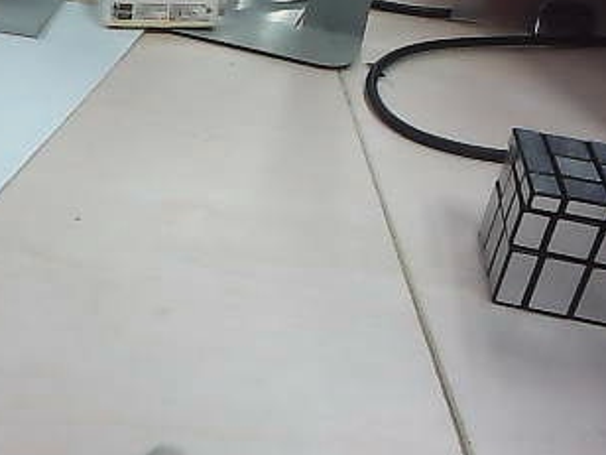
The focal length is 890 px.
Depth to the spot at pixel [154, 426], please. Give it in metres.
It's about 0.306 metres away.
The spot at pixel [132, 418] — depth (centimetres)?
It's about 30.7 centimetres away.
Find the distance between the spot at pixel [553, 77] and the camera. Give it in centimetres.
Approximately 63.1 centimetres.
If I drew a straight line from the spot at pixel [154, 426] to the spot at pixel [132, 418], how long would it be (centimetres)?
About 0.8 centimetres, straight-line.
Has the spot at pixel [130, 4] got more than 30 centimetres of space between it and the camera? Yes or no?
yes
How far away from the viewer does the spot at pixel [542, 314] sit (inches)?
Looks like 15.8 inches.
